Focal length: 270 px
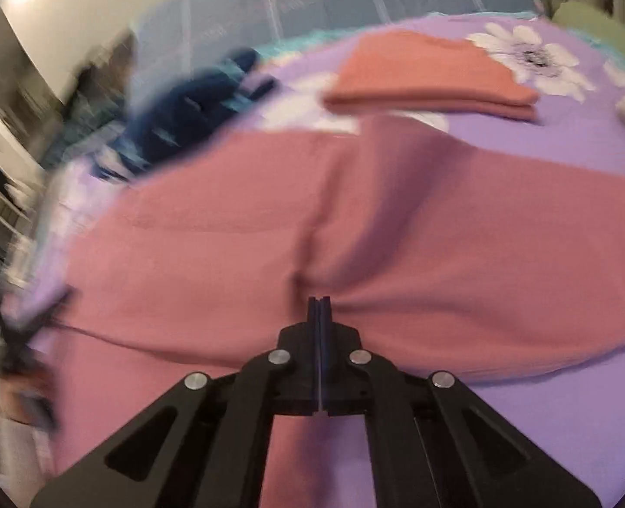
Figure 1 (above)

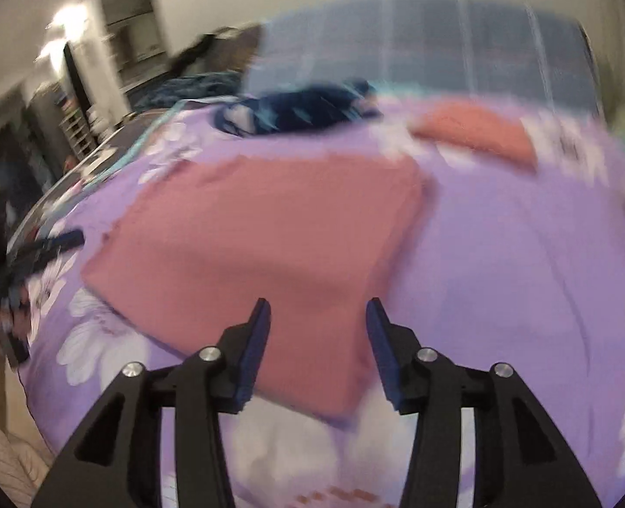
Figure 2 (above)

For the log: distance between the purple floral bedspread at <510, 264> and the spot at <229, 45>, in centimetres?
150.3cm
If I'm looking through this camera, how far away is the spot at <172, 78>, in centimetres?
123.5cm
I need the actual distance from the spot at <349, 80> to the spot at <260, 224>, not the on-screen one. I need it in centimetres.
79.9cm
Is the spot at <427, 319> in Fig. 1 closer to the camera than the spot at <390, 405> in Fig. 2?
Yep
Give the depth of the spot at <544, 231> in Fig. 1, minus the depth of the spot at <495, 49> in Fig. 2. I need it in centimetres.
-46.9cm
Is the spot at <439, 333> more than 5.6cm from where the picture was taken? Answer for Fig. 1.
Yep
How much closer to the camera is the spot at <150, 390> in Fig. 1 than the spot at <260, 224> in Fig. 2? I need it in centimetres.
13.7cm
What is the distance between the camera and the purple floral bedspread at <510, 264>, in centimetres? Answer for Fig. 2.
17.4cm
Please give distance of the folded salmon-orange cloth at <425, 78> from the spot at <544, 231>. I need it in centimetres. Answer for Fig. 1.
15.9cm
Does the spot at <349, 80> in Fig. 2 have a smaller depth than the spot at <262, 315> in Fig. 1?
Nope
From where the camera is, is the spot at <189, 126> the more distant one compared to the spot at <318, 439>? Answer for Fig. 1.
Yep
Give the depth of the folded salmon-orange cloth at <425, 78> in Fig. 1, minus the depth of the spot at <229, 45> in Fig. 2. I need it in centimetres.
-84.9cm
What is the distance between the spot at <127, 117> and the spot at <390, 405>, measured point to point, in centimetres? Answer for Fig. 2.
161.9cm
